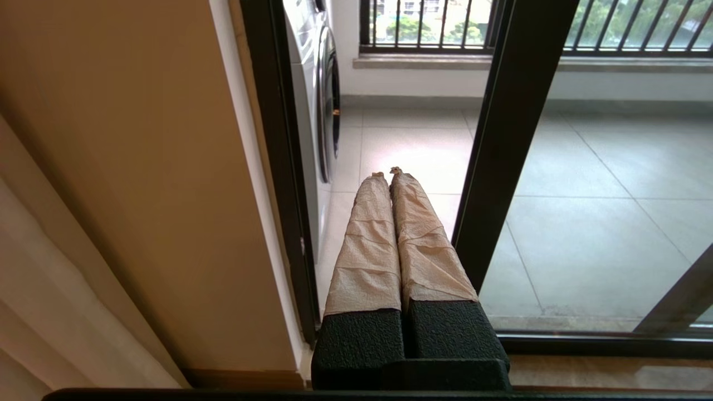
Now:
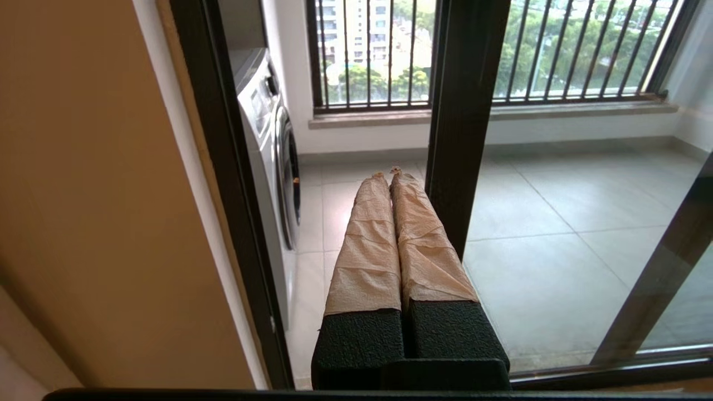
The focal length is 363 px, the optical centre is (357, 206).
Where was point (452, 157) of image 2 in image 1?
[522, 63]
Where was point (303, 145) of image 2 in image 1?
[346, 85]
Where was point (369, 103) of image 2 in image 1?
[418, 44]
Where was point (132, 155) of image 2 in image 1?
[162, 26]
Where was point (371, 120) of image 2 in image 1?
[419, 62]
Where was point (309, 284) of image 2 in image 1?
[342, 223]
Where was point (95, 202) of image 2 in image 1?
[126, 83]
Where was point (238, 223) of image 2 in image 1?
[274, 129]
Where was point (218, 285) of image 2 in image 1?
[249, 191]
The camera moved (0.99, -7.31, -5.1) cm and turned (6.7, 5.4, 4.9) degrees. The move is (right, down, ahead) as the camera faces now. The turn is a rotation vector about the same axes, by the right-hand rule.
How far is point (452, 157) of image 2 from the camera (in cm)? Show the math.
Same point in image 1: (522, 63)
Lens distortion: small
With the camera's turn undone = (522, 63) rotated by (-6.7, -5.4, -4.9) degrees = (467, 103)
Shift in y = 103 - 157 = -54 px
Pixels from centre = 103 - 206 = -103 px
Depth = (focal length · move down - pixels from centre · move ahead) / shift = (363 · (-7.31) - (-103) · (-5.1)) / (-54) = (-2653.53 - 525.3) / (-54) = -3178.83 / (-54) = 58.9 cm
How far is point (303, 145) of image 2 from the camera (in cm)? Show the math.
Same point in image 1: (346, 85)
Lens distortion: small
With the camera's turn undone = (346, 85) rotated by (-6.7, -5.4, -4.9) degrees = (304, 133)
Shift in y = 133 - 145 = -12 px
Pixels from centre = 133 - 206 = -73 px
Depth = (focal length · move down - pixels from centre · move ahead) / shift = (363 · (-7.31) - (-73) · (-5.1)) / (-12) = (-2653.53 - 372.3) / (-12) = -3025.83 / (-12) = 252.2 cm
